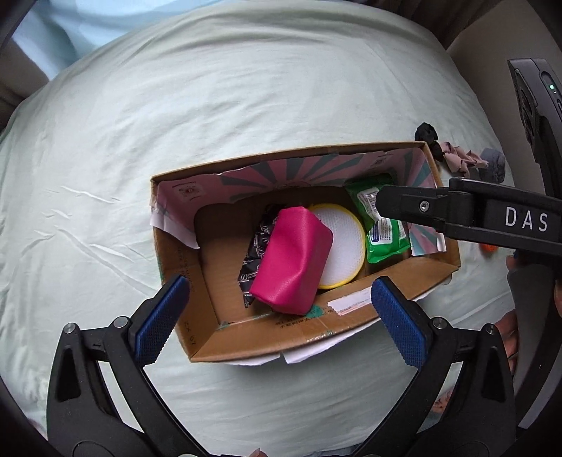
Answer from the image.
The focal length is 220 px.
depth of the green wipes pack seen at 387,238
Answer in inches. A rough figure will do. It's roughly 10 inches from the lens.
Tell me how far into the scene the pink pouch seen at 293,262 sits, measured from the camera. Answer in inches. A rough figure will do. 8 inches from the camera.
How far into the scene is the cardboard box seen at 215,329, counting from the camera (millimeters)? Roughly 225 millimeters from the viewpoint.
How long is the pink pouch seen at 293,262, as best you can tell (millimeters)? close to 100 millimeters
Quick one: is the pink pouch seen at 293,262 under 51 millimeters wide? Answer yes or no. No.
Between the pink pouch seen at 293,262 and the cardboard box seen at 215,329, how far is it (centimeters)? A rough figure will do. 13 centimeters or so.
